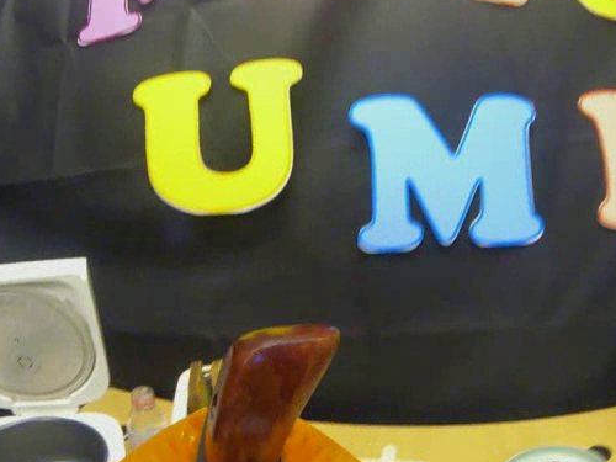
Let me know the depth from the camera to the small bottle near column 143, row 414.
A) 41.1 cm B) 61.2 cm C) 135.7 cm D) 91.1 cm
A) 41.1 cm
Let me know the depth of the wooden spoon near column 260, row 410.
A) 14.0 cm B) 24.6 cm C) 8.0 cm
C) 8.0 cm
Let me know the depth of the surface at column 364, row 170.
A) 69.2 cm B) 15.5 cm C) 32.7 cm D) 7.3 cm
A) 69.2 cm
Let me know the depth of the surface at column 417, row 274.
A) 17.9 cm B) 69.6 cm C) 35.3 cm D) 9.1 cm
B) 69.6 cm
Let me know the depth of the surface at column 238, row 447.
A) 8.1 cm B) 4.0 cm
A) 8.1 cm
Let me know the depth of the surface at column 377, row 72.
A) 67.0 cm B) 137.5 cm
A) 67.0 cm
